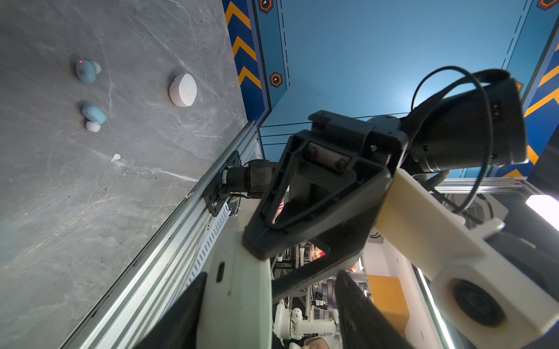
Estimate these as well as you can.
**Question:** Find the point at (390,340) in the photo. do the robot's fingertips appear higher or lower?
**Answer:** higher

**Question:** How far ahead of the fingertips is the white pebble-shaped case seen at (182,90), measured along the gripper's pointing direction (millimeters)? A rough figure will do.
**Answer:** 302

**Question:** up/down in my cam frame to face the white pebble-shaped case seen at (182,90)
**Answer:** up

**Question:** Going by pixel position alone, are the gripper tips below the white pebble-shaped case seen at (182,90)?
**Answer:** yes

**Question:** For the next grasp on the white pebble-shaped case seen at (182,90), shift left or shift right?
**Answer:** left

